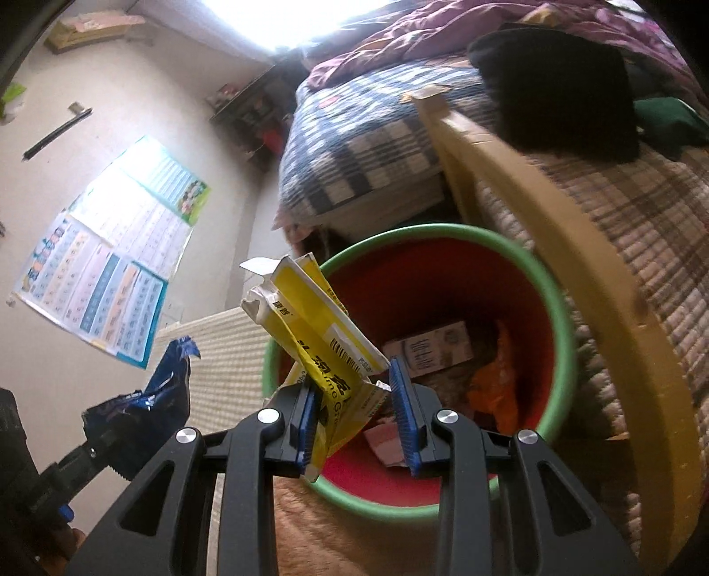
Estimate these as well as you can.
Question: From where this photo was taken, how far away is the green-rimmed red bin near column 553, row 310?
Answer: 139 mm

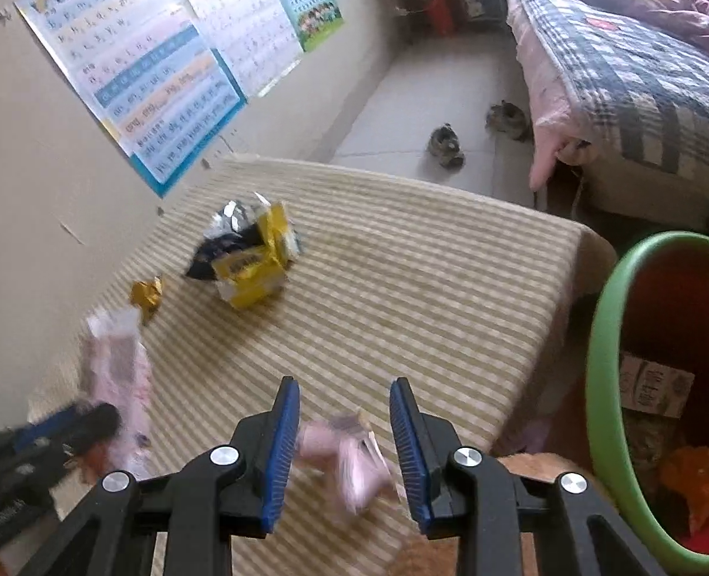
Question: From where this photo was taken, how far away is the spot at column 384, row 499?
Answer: 196 mm

